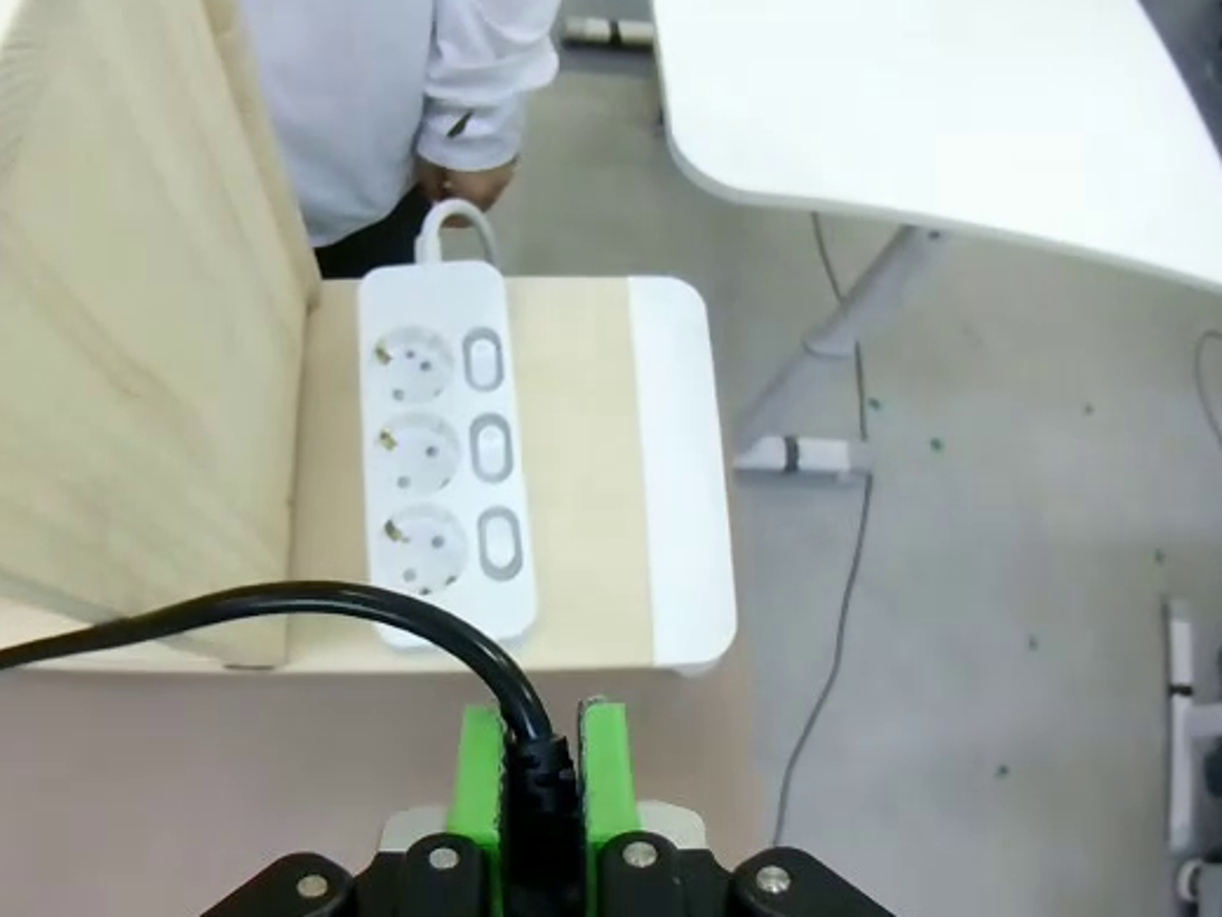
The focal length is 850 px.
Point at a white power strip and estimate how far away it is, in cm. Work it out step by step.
Location: (440, 429)
Opposite edges: (365, 461), (519, 446)
Span in pixels = √((519 - 365)² + (461 - 446)²) = 155 px
Real span ≈ 6.7 cm
Distance from the camera = focal length · real span / span in pixels = 850 · 6.7 / 155 = 36.7 cm
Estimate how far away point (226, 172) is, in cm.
25.8
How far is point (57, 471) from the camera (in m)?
0.156
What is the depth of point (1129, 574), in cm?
140.3
